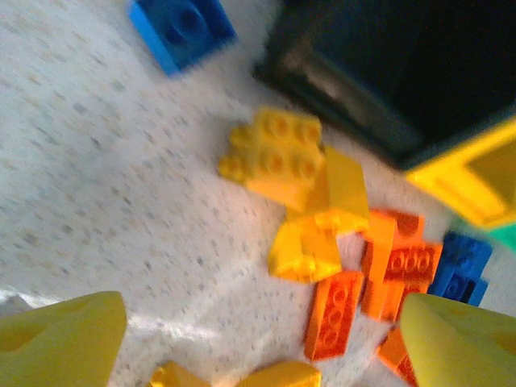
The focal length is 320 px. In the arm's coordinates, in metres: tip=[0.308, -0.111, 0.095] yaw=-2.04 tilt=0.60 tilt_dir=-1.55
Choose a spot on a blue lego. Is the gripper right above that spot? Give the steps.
Blue lego: pixel (180, 30)
Where the gripper would land: (180, 230)
Error right in the picture ≈ -0.001 m
Error up in the picture ≈ 0.093 m
Picture right, in the arm's axes = (cos(yaw), sin(yaw)) = (cos(-2.04), sin(-2.04)) = (-0.452, -0.892)
Picture up, in the arm's axes = (-sin(yaw), cos(yaw)) = (0.892, -0.452)
Move = error right · picture right + error up · picture up = -0.001 · (-0.452, -0.892) + 0.093 · (0.892, -0.452) = (0.083, -0.041) m
Goal = tip + move = (0.308, -0.111) + (0.083, -0.041) = (0.391, -0.152) m
Length of the move = √(0.083² + (-0.041)²) = 0.093 m
Lined up (within 0.02 m)? 0.093 ≥ 0.02, so no
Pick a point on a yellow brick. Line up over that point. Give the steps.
Yellow brick: pixel (337, 205)
Where the gripper would land: (180, 230)
Error right in the picture ≈ 0.065 m
Error up in the picture ≈ 0.015 m
Picture right, in the arm's axes = (cos(yaw), sin(yaw)) = (cos(-2.04), sin(-2.04)) = (-0.452, -0.892)
Picture up, in the arm's axes = (-sin(yaw), cos(yaw)) = (0.892, -0.452)
Move = error right · picture right + error up · picture up = 0.065 · (-0.452, -0.892) + 0.015 · (0.892, -0.452) = (-0.016, -0.065) m
Goal = tip + move = (0.308, -0.111) + (-0.016, -0.065) = (0.292, -0.176) m
Length of the move = √((-0.016)² + (-0.065)²) = 0.067 m
Lined up to begin with (within 0.02 m)? 0.067 ≥ 0.02, so no
